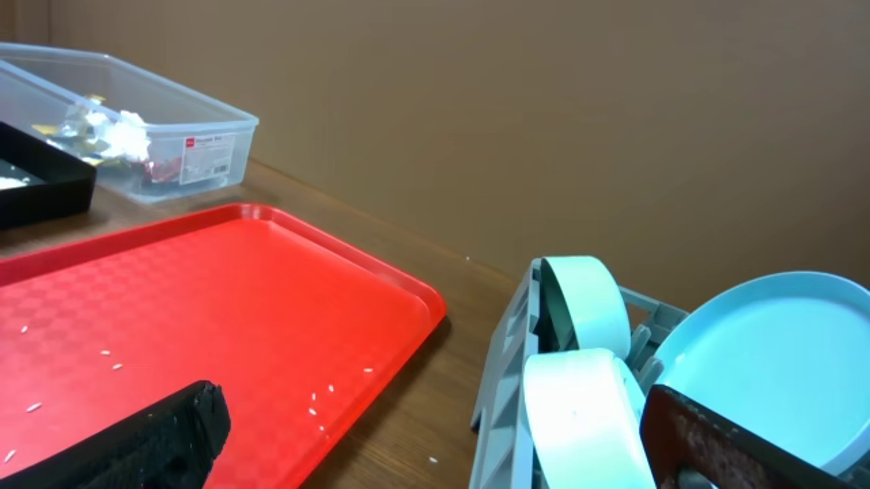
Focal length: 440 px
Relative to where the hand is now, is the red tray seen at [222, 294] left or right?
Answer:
left
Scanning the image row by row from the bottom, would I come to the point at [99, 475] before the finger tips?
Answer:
yes
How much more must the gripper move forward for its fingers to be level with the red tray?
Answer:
0.275 meters
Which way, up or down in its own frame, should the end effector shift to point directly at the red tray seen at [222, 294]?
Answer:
down
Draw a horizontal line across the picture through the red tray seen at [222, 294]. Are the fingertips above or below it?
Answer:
below
